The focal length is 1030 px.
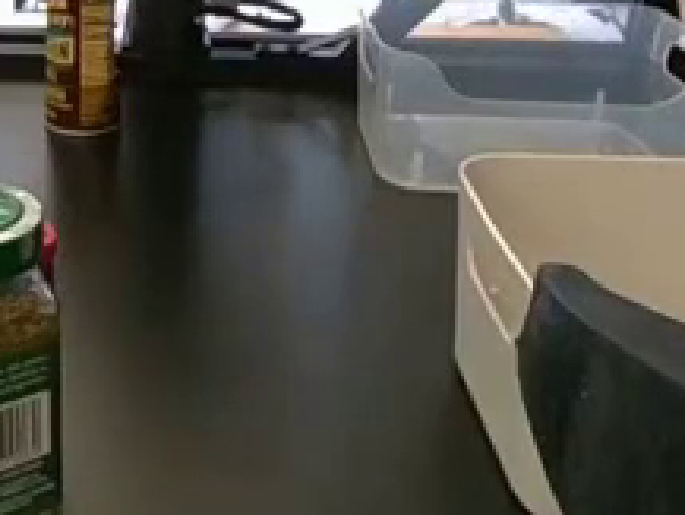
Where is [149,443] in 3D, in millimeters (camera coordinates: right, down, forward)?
(-74, 71, 391)

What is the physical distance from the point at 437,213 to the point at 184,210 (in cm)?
14.3

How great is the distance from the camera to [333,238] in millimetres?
558

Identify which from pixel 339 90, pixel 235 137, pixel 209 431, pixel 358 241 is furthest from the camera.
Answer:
pixel 339 90

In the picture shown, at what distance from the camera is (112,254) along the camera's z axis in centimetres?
51.6

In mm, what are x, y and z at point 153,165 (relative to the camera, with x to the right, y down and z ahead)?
(-116, -55, 613)

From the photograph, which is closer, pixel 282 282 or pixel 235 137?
pixel 282 282

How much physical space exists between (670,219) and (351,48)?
0.364m

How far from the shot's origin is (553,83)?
740mm

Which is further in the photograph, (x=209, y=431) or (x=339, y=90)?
(x=339, y=90)

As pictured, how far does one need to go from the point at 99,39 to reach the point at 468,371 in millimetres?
327

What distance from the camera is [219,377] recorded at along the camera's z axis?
437 millimetres

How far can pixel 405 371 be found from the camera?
459 mm

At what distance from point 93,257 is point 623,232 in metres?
0.248

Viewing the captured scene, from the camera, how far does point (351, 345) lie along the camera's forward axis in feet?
1.542

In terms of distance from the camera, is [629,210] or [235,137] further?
[235,137]

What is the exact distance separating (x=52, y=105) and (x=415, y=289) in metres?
0.279

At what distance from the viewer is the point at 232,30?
0.784m

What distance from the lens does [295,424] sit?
416 mm

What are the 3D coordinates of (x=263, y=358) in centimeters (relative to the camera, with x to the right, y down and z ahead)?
(-3.6, 4.3, 45.3)

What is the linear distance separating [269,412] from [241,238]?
0.481 feet

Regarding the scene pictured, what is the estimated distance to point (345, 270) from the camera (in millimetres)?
533

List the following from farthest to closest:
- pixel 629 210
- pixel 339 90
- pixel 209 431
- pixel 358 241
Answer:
pixel 339 90 > pixel 358 241 > pixel 629 210 > pixel 209 431
